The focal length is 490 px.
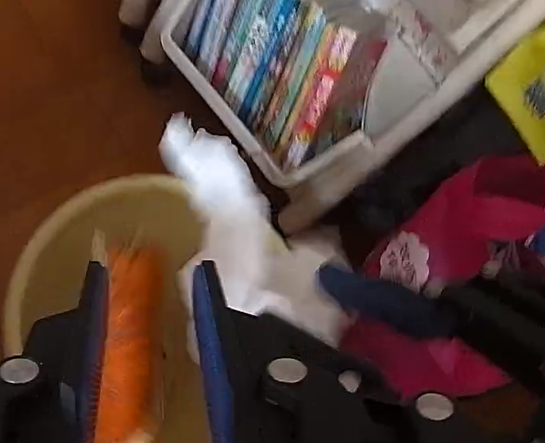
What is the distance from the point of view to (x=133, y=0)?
2.046 feet

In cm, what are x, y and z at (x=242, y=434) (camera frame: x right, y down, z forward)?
(-0.3, 3.4, 7.4)

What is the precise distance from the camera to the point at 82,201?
30.1 centimetres

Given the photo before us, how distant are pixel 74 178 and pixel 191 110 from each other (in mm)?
214

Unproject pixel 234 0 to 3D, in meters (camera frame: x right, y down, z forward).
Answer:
(-0.037, -0.263, 0.545)

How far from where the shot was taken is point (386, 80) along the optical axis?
2.251 ft

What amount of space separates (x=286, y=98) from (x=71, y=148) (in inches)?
11.32

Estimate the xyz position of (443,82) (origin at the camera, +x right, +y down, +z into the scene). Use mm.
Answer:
(166, -121, 427)

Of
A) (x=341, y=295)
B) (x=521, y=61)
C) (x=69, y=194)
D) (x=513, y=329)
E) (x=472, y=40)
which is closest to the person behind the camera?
(x=513, y=329)

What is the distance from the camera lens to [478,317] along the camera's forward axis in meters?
0.164

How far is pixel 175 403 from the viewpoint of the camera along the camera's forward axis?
0.468m

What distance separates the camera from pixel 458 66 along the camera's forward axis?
0.412 meters

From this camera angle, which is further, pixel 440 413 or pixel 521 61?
pixel 521 61

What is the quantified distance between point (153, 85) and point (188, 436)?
49.4 cm

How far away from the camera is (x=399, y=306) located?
17.3 centimetres

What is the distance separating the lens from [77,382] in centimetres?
7.2

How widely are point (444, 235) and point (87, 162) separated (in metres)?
0.436

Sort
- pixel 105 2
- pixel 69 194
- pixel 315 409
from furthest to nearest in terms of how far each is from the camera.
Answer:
pixel 105 2, pixel 69 194, pixel 315 409

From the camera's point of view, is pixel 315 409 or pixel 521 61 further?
pixel 521 61

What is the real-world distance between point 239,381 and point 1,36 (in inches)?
27.41

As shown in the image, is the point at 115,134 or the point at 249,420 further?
the point at 115,134

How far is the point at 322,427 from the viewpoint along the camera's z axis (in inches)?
2.81

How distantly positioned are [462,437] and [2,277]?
527mm
